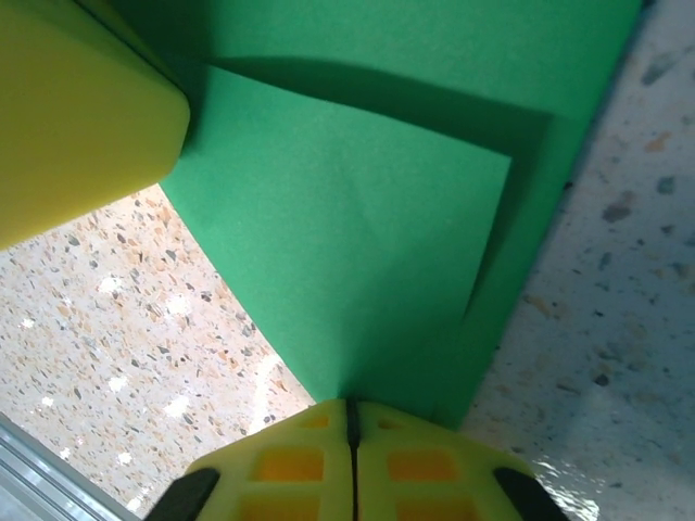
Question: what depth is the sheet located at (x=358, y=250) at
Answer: about 0.071 meters

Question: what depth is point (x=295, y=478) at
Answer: about 0.071 meters

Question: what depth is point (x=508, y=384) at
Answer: about 0.073 meters

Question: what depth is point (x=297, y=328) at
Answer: about 0.086 meters

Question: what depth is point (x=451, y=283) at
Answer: about 0.067 meters

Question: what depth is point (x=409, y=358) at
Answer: about 0.077 meters

